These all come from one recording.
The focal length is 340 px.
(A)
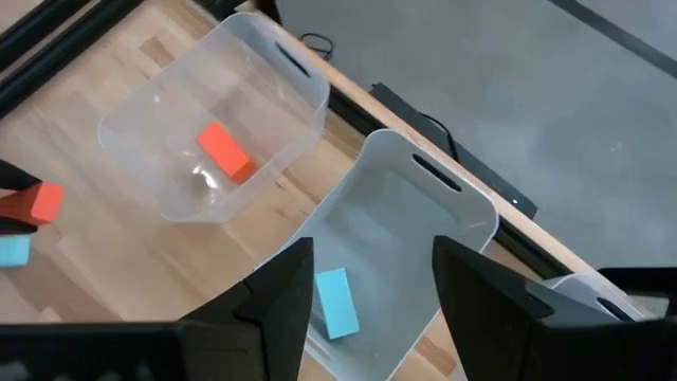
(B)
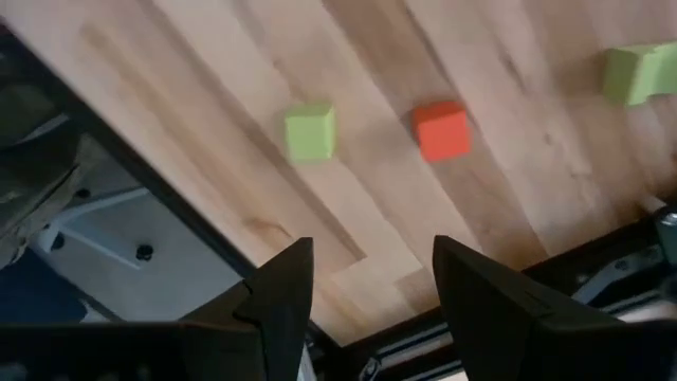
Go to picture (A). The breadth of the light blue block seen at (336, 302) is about 3.0 centimeters.
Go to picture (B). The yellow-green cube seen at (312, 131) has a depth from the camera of 22.1 centimeters.
